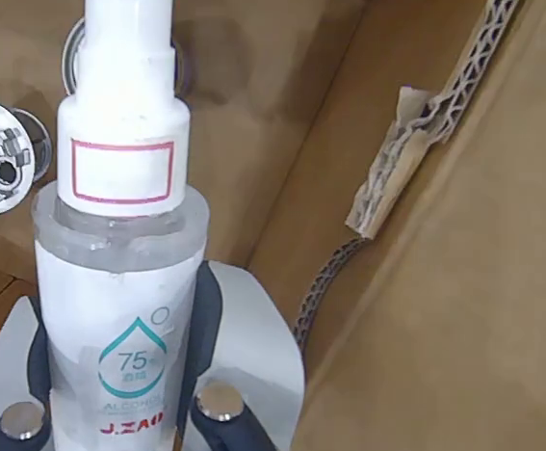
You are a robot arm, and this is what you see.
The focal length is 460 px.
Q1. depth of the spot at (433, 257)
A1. ~14.4 cm

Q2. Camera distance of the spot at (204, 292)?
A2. ~10.8 cm

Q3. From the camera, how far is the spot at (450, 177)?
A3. ~13.9 cm

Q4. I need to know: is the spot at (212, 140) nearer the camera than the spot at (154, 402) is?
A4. no

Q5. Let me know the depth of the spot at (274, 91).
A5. ~27.5 cm

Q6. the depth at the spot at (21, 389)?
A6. ~8.3 cm

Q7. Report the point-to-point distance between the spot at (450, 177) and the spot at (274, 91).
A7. ~15.5 cm

